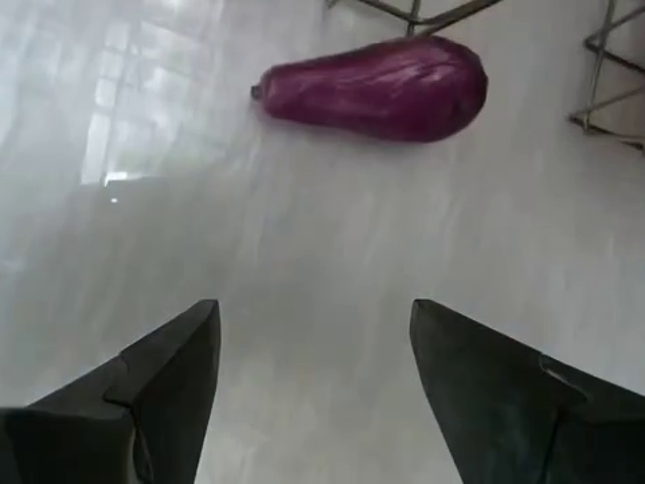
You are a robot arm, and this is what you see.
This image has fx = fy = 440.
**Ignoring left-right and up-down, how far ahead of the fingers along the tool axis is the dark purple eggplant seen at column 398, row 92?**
0.013m.

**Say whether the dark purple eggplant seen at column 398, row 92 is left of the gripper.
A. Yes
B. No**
B. No

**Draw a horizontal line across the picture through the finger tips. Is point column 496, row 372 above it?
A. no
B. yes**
A. no

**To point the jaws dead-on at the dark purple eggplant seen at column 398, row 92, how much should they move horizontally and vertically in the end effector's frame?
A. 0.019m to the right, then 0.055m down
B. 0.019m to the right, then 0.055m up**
B. 0.019m to the right, then 0.055m up

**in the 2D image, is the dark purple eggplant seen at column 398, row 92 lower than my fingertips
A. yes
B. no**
B. no

